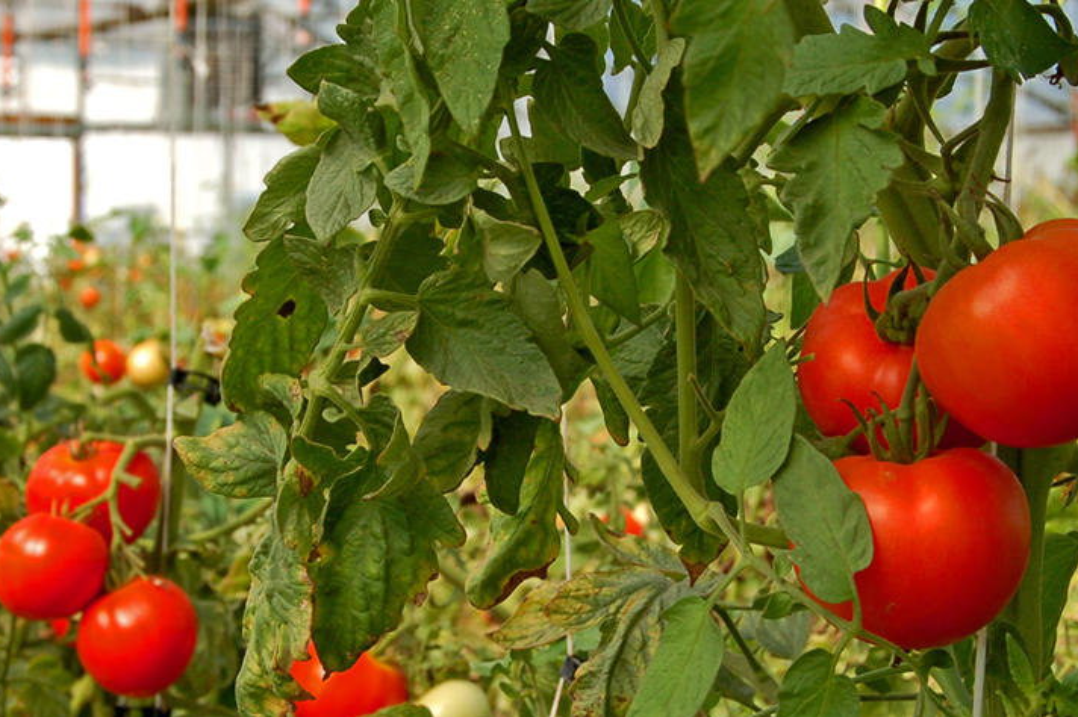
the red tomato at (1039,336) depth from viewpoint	54cm
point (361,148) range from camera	57cm
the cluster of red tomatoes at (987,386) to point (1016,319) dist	2cm
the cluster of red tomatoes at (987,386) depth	55cm
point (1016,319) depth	54cm
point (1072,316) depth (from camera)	55cm
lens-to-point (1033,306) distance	55cm
